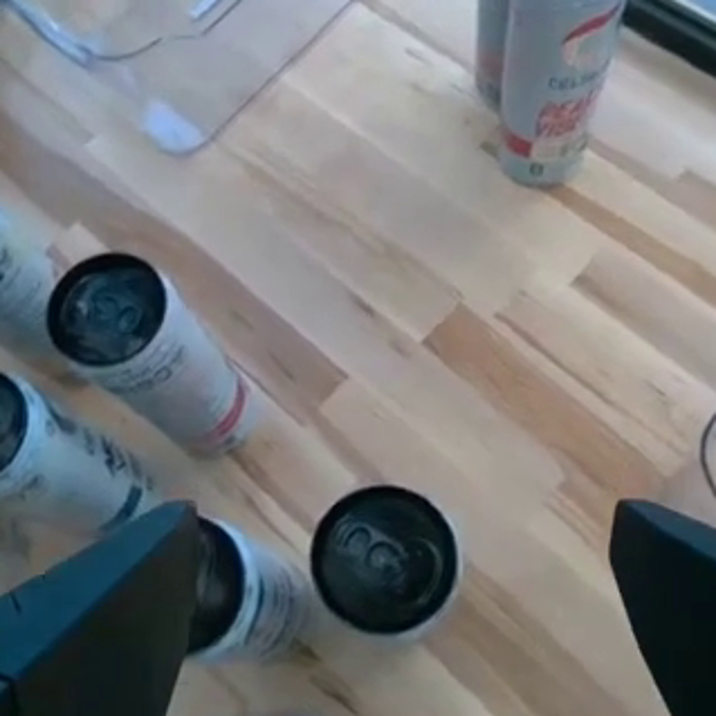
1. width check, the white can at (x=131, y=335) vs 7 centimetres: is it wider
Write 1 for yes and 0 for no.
0
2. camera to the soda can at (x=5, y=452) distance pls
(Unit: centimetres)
30.0
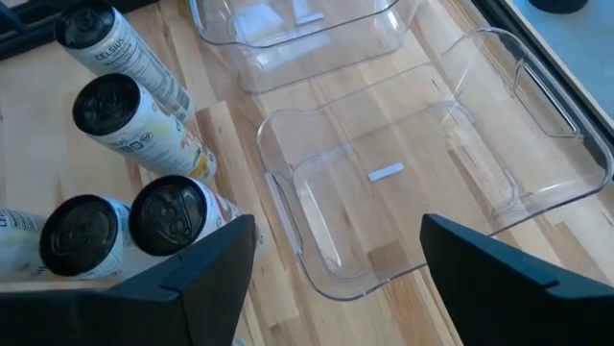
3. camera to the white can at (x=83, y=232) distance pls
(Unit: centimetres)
20.7
